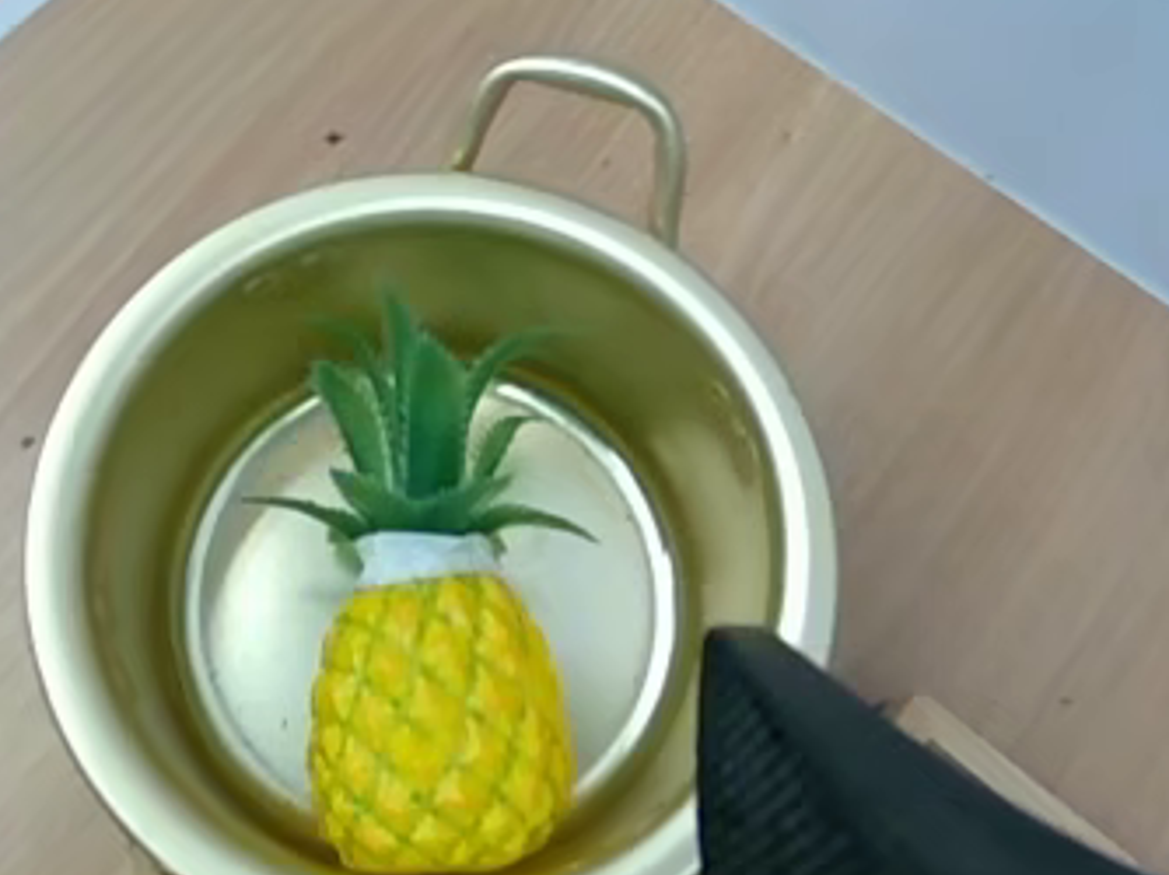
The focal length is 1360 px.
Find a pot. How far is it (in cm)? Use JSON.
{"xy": [180, 603], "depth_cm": 32.8}
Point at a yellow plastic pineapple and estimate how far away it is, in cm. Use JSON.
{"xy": [439, 705], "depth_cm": 27.6}
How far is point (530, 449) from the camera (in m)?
0.35
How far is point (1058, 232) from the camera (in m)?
0.40
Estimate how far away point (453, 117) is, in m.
0.40
